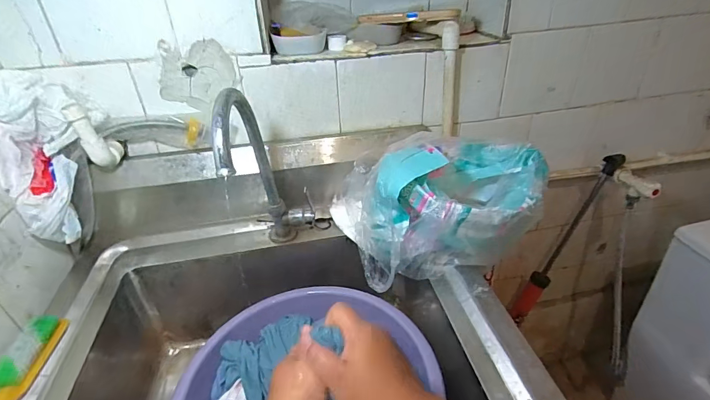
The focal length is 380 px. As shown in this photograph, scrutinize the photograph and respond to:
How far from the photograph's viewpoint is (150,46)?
55.1cm

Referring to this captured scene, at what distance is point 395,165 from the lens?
0.529m

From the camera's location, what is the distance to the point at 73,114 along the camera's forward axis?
1.705ft

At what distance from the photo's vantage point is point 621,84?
744mm

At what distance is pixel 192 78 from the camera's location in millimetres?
585

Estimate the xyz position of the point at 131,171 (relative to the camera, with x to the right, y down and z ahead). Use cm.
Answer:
(-35.2, -4.5, 60.6)

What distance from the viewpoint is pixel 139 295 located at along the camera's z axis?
613 mm

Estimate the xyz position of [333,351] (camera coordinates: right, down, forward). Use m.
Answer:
(-0.020, 0.139, 0.349)

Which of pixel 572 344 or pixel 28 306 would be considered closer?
pixel 28 306

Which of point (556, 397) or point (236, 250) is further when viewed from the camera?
point (236, 250)

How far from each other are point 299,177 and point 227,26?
25.6 centimetres

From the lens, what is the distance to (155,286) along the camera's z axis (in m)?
0.627

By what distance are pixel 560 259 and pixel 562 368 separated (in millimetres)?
442

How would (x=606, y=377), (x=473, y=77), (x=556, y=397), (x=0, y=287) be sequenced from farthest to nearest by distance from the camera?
(x=606, y=377) → (x=473, y=77) → (x=0, y=287) → (x=556, y=397)

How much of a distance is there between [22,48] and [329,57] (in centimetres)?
41.7

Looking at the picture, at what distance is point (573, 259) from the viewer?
1.014 meters

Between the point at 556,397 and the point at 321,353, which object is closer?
the point at 321,353

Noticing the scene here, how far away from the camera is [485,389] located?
0.406 meters

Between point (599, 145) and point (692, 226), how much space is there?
0.236 m

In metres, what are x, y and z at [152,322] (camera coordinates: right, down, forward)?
(-0.338, 0.203, 0.641)

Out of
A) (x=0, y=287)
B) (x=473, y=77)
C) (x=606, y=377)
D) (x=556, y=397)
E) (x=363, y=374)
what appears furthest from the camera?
(x=606, y=377)

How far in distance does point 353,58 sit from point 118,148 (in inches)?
15.16

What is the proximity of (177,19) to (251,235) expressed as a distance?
0.344 metres
